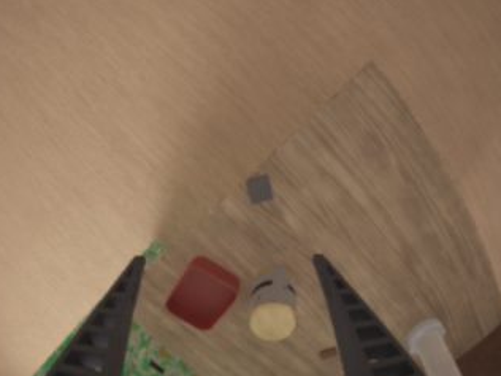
Moving straight along its axis, the tool tip reaches the level of the block seen at (x=259, y=189) after 0.237 metres.
In this image, the depth of the tray seen at (x=203, y=294) is roughly 0.514 metres.
The can seen at (x=273, y=305) lies ahead of the gripper tips, along the gripper axis, by 0.121 metres.
The side offset from the fingertips to the block seen at (x=259, y=189) works out to 0.057 metres right.
